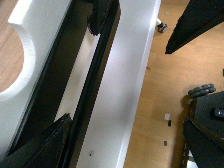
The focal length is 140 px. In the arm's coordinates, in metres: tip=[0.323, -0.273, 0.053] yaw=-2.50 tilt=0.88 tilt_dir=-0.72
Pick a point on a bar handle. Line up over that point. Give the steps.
Bar handle: pixel (91, 88)
Spot straight below the gripper: (143, 132)
Offset right in the picture ≈ -0.021 m
Offset up in the picture ≈ 0.017 m
Picture right, in the arm's axes = (cos(yaw), sin(yaw)) = (cos(-2.50), sin(-2.50)) = (-0.801, -0.598)
Picture up, in the arm's axes = (-sin(yaw), cos(yaw)) = (0.598, -0.801)
Move = offset right × picture right + offset up × picture up = -0.021 × (-0.801, -0.598) + 0.017 × (0.598, -0.801) = (0.027, -0.001) m
Goal = tip + move = (0.323, -0.273) + (0.027, -0.001) = (0.350, -0.274) m
Distance to move = √(0.027² + (-0.001)²) = 0.027 m
Lined up before the move (within 0.02 m)? 0.027 ≥ 0.02, so no
